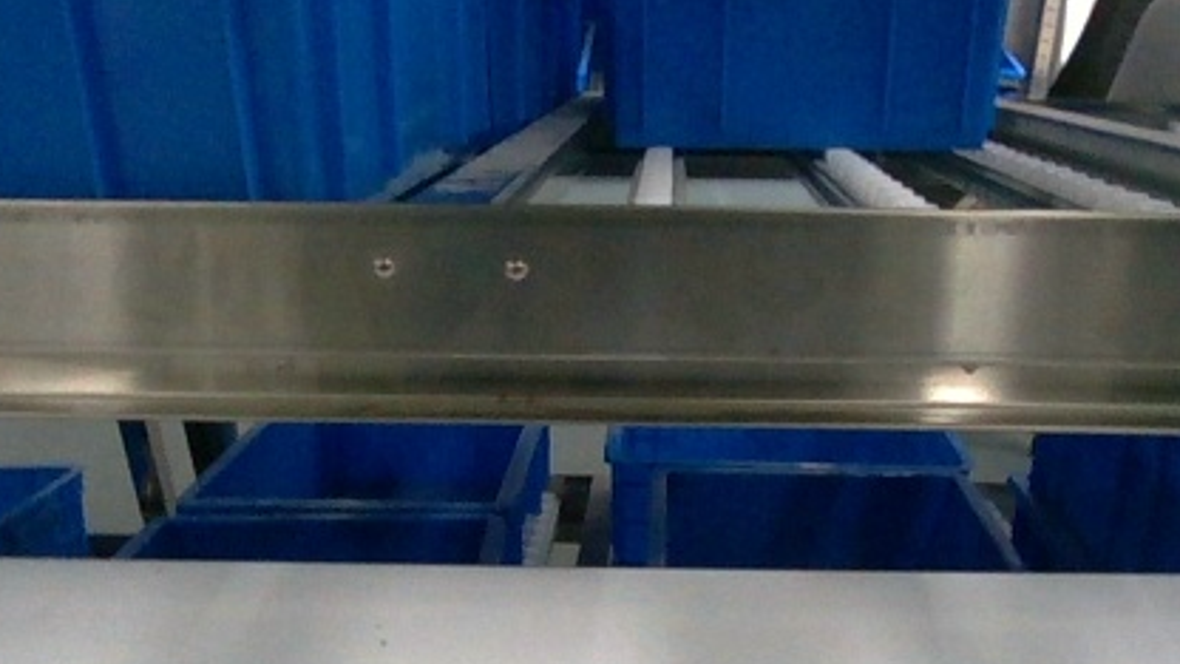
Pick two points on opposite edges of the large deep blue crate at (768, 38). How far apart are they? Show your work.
Actual span ≈ 31.5 cm
Opposite edges: (608, 38), (999, 38)
Apparent span = 999 - 608 = 391 px
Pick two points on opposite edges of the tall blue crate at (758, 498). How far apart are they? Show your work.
Actual span ≈ 40.2 cm
Opposite edges: (613, 496), (984, 502)
Apparent span = sqrt((984 - 613)^2 + (502 - 496)^2) = 371 px
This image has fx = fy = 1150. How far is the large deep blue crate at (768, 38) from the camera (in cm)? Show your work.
Depth = focal length * actual span / apparent span = 1150 * 31.5 / 391 = 92.6 cm
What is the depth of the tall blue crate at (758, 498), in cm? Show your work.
Depth = focal length * actual span / apparent span = 1150 * 40.2 / 371 = 124.6 cm
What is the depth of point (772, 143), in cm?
96.1
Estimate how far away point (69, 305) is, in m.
0.498
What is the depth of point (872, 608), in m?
0.562
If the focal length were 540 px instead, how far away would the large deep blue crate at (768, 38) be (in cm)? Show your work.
Depth = focal length * actual span / apparent span = 540 * 31.5 / 391 = 43.5 cm
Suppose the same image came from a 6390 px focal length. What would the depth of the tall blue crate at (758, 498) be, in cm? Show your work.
Depth = focal length * actual span / apparent span = 6390 * 40.2 / 371 = 692.4 cm
